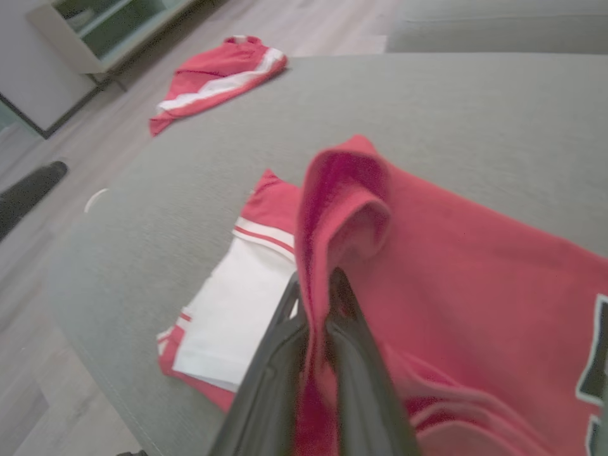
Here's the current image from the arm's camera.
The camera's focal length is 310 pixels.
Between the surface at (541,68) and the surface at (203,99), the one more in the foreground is the surface at (541,68).
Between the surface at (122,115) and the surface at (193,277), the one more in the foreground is the surface at (193,277).
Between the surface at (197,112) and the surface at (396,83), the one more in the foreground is the surface at (396,83).
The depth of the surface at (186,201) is 350 mm.
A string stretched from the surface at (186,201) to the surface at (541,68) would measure 368 mm.
